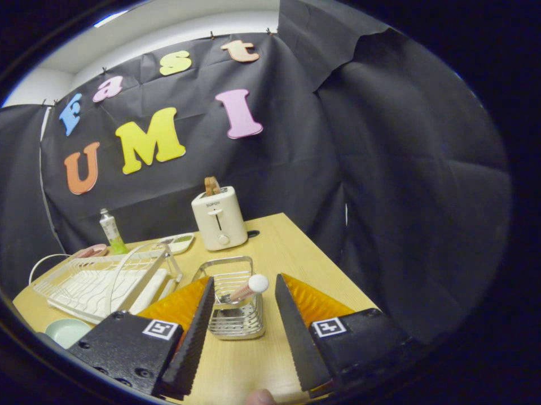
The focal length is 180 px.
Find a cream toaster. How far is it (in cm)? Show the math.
Pixel: (220, 219)
Edge pixels: (197, 225), (241, 213)
Size in pixels = sqrt((241 - 197)^2 + (225 - 213)^2) = 46 px
Physical size: about 11.8 cm
Depth = focal length * physical size / size in pixels = 180 * 11.8 / 46 = 46.2 cm
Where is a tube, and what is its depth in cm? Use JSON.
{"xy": [111, 229], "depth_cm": 50.9}
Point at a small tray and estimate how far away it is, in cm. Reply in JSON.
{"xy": [179, 242], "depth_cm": 56.3}
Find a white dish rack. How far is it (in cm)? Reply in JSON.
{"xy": [104, 281], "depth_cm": 30.7}
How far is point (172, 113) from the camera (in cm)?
70.3
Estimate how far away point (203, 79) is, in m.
0.68
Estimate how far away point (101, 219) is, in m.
0.49
